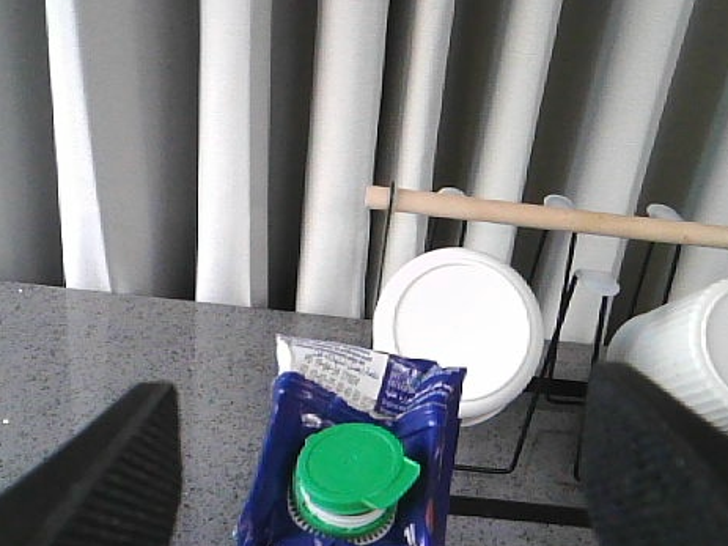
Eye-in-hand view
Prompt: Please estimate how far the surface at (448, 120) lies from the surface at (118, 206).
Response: About 26.6 cm.

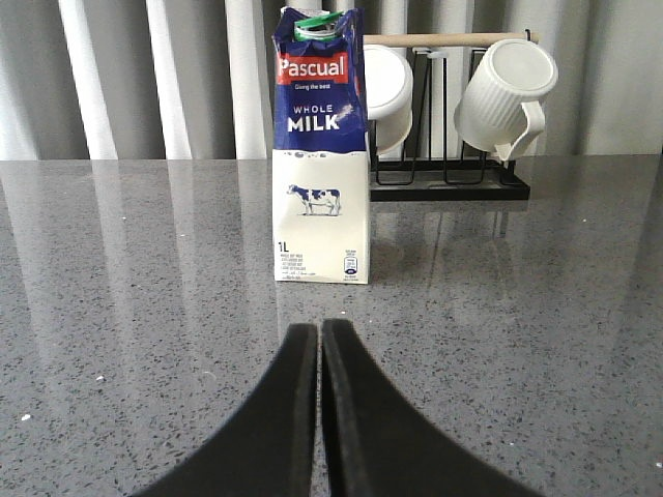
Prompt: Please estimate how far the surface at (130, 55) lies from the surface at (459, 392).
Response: About 67.0 cm.

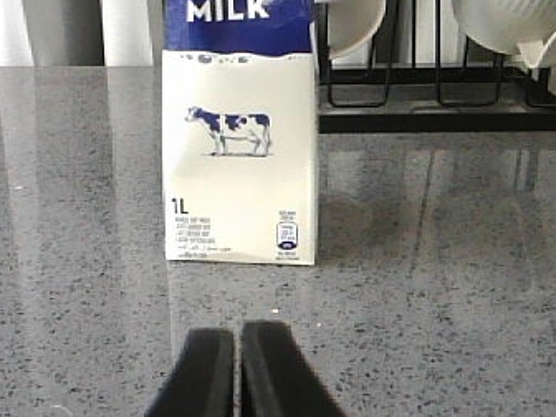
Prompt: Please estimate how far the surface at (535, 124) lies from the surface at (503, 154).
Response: About 5.9 cm.

